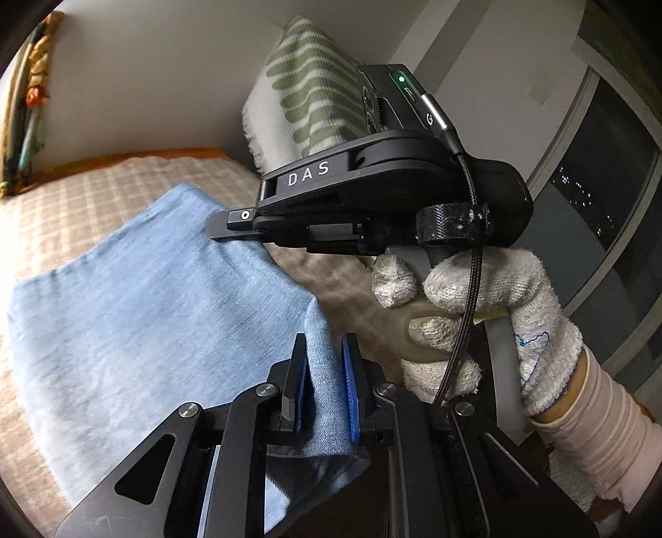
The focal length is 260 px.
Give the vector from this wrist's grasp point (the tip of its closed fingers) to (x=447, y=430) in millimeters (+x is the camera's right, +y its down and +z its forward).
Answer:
(33, 9, -75)

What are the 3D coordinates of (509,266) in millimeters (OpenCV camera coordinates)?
(80, -4, 92)

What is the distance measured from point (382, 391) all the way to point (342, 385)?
0.018 meters

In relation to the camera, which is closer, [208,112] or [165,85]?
[165,85]

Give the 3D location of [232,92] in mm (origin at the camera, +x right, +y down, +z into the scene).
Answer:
(-210, -399, 421)

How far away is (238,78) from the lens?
1.302ft

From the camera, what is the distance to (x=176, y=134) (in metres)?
0.415

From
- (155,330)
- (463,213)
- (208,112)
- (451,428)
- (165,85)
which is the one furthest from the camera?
(208,112)

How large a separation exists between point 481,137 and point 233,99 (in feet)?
3.403

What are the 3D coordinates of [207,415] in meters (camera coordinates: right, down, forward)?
(-0.038, 0.044, 0.064)

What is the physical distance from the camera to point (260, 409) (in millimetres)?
66

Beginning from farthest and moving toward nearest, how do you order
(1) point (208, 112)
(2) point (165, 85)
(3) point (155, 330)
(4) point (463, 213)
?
(1) point (208, 112) → (2) point (165, 85) → (3) point (155, 330) → (4) point (463, 213)

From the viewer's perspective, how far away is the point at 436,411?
64 mm

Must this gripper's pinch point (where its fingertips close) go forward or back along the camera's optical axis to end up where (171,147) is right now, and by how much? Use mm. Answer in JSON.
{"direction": "forward", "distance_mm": 300}

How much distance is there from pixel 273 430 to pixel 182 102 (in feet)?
1.886

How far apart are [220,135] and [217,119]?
4.8 centimetres

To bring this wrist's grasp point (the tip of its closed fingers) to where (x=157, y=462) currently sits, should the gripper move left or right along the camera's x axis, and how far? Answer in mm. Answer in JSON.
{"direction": "left", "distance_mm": 47}

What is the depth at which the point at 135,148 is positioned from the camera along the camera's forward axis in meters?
0.364

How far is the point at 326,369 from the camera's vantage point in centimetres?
9.1

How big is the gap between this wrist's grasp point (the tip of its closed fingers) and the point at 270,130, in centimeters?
54.3

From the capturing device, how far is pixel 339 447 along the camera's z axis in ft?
0.222

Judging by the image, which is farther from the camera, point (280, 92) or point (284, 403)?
point (280, 92)

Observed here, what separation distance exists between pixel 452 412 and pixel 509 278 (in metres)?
0.065

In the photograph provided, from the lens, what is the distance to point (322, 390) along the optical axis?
0.083m

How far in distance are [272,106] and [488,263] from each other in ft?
1.912

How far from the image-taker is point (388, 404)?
0.069 meters

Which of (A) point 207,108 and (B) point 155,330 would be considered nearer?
(B) point 155,330
